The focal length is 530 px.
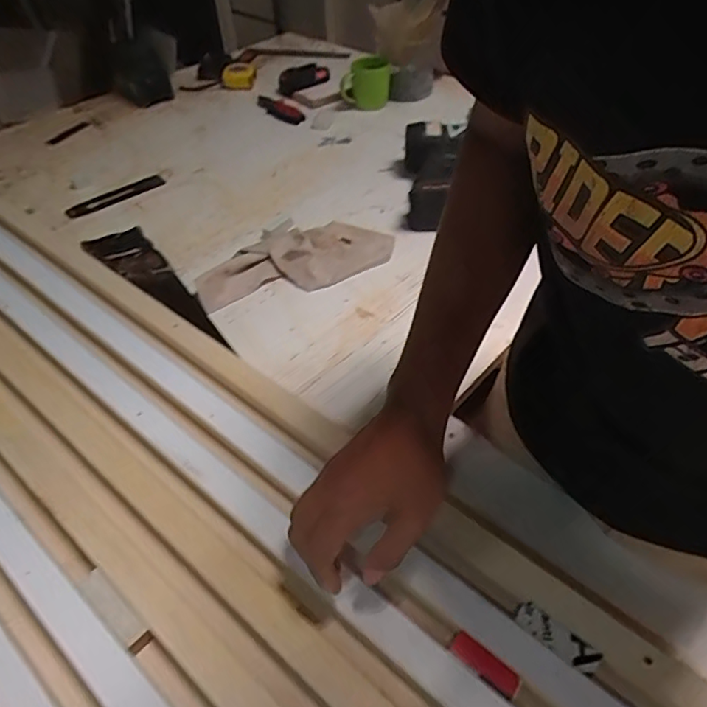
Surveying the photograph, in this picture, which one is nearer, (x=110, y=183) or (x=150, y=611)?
(x=150, y=611)

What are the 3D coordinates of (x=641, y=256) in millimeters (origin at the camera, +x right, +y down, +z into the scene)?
(126, -43, 228)

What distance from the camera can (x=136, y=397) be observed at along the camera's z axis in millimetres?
583

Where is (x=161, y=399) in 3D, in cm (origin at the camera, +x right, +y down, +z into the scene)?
(-20.8, 5.0, 58.4)

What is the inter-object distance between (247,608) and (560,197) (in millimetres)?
381

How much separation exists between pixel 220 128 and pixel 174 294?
1.979 feet

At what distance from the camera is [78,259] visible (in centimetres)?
84.0

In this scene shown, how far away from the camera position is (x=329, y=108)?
49.59 inches

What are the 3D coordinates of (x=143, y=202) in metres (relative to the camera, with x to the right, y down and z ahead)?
(-0.396, -0.286, 1.010)

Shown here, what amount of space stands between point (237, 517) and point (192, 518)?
4.1 cm

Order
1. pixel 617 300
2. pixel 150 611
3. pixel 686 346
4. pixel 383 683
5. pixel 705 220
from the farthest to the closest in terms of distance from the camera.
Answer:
pixel 150 611
pixel 383 683
pixel 617 300
pixel 686 346
pixel 705 220

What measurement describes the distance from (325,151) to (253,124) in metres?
0.222

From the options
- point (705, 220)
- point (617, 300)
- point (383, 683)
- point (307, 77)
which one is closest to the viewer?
point (705, 220)

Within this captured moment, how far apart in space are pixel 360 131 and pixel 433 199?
393mm

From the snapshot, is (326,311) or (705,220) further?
(326,311)

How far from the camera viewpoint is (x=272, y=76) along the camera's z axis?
139.2 cm

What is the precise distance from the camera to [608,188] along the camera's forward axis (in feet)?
0.733

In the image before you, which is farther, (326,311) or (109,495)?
(326,311)

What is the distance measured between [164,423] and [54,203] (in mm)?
698

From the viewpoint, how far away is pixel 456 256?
428 mm

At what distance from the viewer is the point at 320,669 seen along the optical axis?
15.79 inches

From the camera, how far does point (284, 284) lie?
2.619 feet

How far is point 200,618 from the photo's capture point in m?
0.425
